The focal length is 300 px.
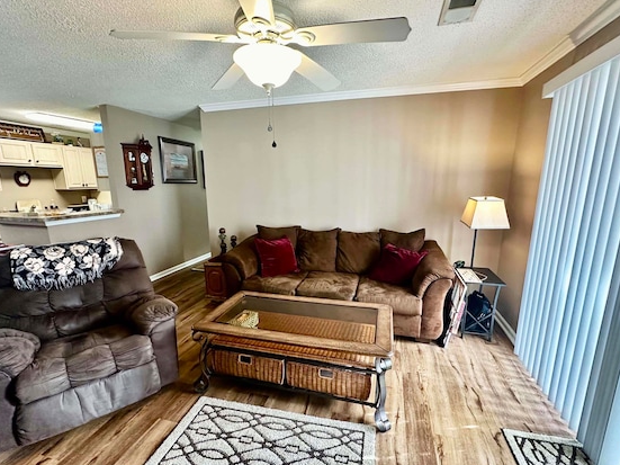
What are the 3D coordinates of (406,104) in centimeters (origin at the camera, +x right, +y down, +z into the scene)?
(107, -142, 337)

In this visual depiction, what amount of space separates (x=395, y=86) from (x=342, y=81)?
62cm

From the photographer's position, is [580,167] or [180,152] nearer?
[580,167]

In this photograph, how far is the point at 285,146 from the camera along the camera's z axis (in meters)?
3.81

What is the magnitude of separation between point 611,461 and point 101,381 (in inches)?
111

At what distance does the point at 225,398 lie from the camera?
203 centimetres

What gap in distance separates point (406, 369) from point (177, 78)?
10.9ft

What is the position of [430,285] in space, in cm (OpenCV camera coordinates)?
(107, 47, 263)

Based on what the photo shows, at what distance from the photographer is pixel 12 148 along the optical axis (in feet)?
14.8

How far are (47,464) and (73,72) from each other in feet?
9.75

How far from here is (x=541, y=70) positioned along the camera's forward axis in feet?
8.70

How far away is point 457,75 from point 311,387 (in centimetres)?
309

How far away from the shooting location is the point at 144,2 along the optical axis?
1.67 metres

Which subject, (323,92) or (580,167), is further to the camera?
(323,92)

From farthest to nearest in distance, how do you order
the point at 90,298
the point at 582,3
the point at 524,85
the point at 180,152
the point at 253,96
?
the point at 180,152 > the point at 253,96 > the point at 524,85 > the point at 90,298 > the point at 582,3

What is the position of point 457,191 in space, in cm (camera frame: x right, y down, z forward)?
(164, -45, 334)

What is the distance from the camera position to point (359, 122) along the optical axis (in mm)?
3540

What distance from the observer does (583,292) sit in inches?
69.6

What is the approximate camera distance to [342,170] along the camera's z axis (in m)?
3.66

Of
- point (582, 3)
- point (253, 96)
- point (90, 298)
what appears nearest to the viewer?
point (582, 3)

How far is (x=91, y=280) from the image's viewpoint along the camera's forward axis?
7.40 ft

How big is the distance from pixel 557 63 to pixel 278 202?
298 cm

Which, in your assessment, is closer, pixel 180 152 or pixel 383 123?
pixel 383 123
